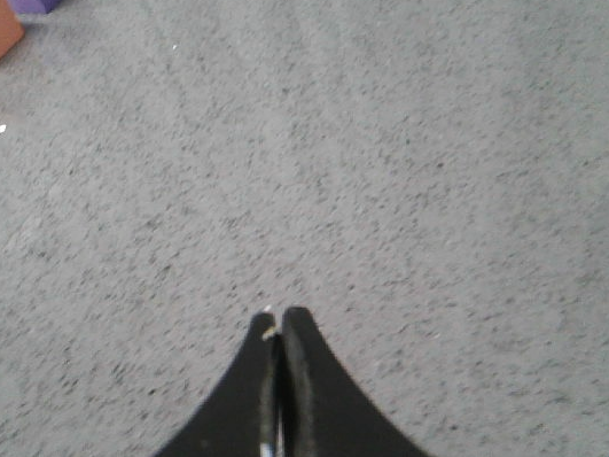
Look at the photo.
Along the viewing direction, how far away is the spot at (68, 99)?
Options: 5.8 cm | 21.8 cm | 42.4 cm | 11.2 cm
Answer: 42.4 cm
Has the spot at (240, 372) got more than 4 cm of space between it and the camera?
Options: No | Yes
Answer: Yes
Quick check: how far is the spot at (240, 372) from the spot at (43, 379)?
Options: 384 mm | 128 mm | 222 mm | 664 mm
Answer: 222 mm
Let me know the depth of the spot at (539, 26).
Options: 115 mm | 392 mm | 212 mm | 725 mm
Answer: 392 mm
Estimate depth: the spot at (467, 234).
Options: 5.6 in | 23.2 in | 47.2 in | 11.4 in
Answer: 11.4 in
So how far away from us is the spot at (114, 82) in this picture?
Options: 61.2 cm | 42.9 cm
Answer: 42.9 cm
